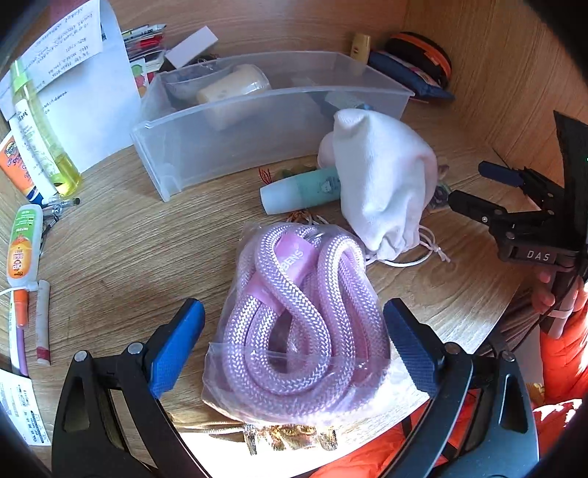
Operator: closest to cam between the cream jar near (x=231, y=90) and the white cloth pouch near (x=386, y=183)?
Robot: the white cloth pouch
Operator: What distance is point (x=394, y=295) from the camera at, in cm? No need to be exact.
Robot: approximately 14cm
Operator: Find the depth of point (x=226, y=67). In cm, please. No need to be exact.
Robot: approximately 22cm
